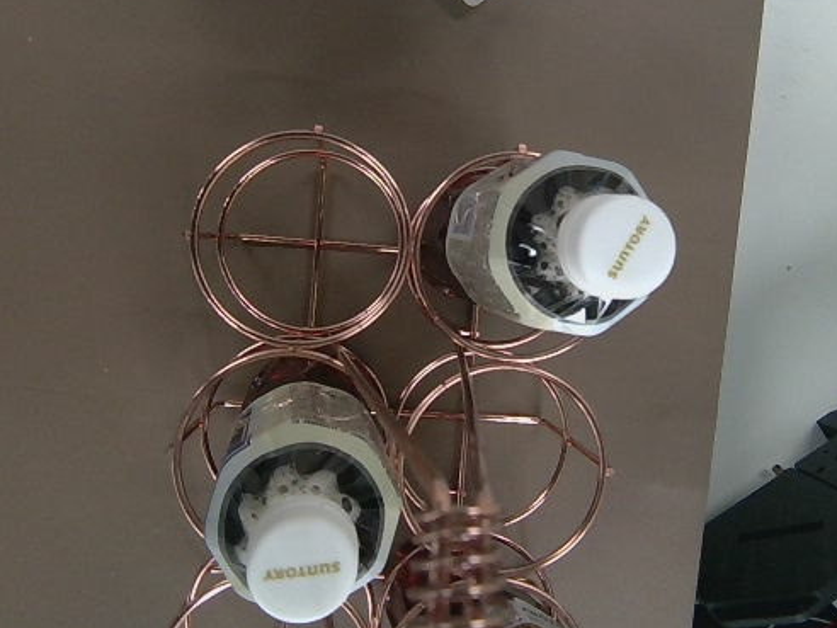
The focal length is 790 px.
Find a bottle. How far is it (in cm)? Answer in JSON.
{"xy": [303, 514], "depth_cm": 22.8}
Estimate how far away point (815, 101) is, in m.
0.553
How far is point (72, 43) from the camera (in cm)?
41.4
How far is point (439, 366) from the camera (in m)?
0.433
